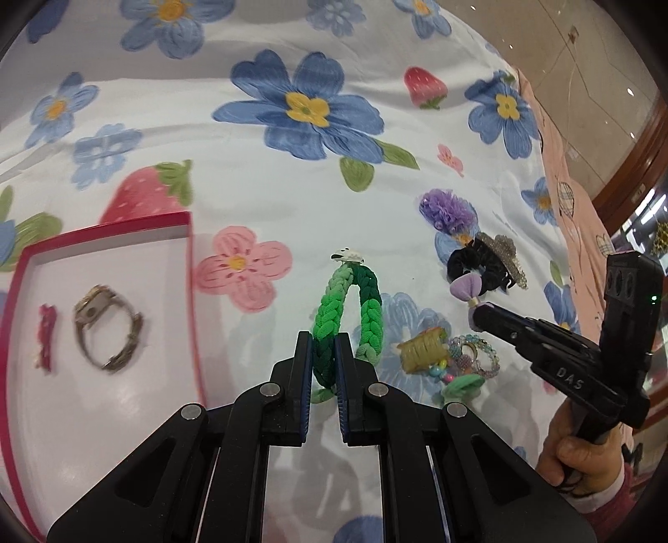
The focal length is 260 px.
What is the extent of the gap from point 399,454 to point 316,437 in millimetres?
121

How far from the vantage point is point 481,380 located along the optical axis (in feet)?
0.58

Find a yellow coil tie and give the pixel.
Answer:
(422,348)

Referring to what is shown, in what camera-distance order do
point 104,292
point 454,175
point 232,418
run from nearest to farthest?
point 232,418 → point 104,292 → point 454,175

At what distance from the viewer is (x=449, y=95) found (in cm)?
42.8

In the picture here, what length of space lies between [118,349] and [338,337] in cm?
16.5

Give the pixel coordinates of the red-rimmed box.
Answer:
(186, 267)

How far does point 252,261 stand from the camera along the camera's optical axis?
215 mm

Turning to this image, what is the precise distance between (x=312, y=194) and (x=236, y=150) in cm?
11.0

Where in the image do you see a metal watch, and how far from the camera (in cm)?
(106, 329), 14.6 cm

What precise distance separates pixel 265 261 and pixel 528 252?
492mm

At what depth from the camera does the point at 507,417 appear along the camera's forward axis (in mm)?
181

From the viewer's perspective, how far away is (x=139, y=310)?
16.4 centimetres

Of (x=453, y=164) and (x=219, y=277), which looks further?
(x=453, y=164)

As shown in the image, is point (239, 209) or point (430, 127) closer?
point (239, 209)

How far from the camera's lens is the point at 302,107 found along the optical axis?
35.1 centimetres

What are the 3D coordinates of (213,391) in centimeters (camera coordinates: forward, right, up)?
(15.1, -7.4, -7.9)

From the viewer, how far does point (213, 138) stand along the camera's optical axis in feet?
0.88

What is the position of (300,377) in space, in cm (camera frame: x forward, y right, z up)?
(8.6, -0.8, -3.6)

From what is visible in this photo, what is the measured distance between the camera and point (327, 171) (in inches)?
11.59

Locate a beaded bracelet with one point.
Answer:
(476, 355)

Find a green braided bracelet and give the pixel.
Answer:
[348,311]
